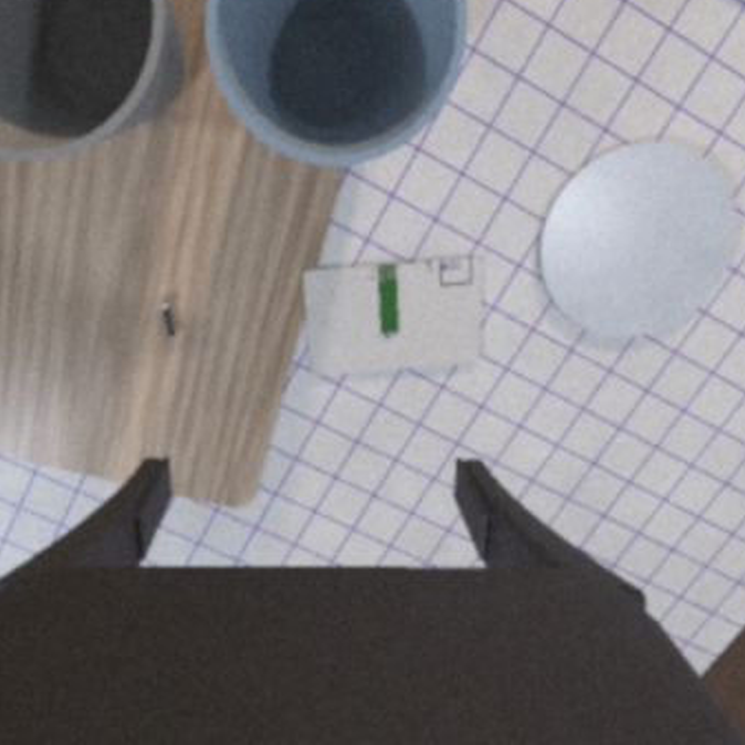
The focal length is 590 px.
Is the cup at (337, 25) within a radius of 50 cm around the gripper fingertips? yes
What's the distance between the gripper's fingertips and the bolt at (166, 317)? 15.2 cm
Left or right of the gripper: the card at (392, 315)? right
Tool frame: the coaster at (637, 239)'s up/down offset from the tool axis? 4.8 cm up
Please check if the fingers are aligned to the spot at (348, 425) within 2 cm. no
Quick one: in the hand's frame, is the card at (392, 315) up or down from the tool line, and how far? 1.1 cm up
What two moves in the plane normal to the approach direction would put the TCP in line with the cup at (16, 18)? 11.5 cm to the left, 13.8 cm up
